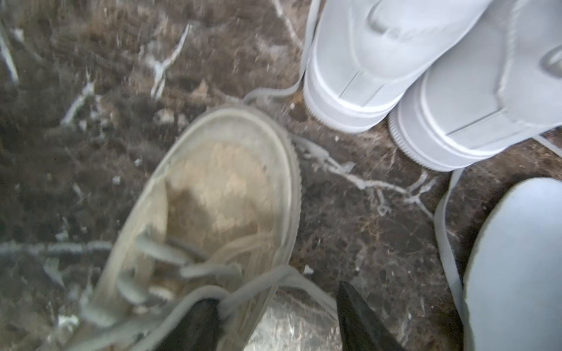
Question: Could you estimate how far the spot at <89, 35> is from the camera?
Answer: 171 mm

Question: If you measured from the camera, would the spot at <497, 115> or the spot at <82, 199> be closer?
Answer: the spot at <497, 115>

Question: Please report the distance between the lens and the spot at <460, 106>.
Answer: 112 mm

